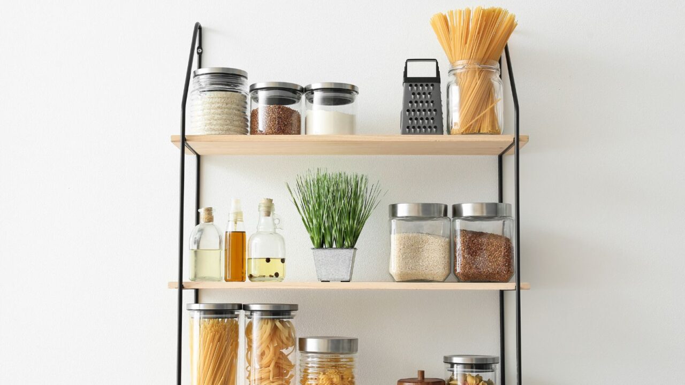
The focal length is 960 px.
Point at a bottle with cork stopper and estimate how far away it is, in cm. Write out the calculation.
Location: (266, 247)
Edge pixels: (266, 280), (268, 198)
Size in pixels = sqrt((268 - 266)^2 + (280 - 198)^2) = 82 px
True size: about 17.0 cm
Depth = focal length * true size / size in pixels = 960 * 17.0 / 82 = 199.0 cm
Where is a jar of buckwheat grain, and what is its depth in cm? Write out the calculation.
Location: (483, 241)
Edge pixels: (480, 202), (486, 282)
Size in pixels = sqrt((486 - 480)^2 + (282 - 202)^2) = 80 px
True size: about 16.0 cm
Depth = focal length * true size / size in pixels = 960 * 16.0 / 80 = 192.0 cm
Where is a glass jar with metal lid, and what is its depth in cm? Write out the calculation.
Location: (419, 241)
Edge pixels: (418, 203), (420, 280)
Size in pixels = sqrt((420 - 418)^2 + (280 - 203)^2) = 77 px
True size: about 15.7 cm
Depth = focal length * true size / size in pixels = 960 * 15.7 / 77 = 195.7 cm
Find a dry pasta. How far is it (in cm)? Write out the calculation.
Location: (470, 52)
Edge pixels: (474, 9), (477, 133)
Size in pixels = sqrt((477 - 474)^2 + (133 - 9)^2) = 124 px
True size: about 25.3 cm
Depth = focal length * true size / size in pixels = 960 * 25.3 / 124 = 195.9 cm
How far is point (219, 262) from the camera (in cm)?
196.7
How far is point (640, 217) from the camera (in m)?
2.10
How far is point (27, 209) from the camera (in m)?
2.13
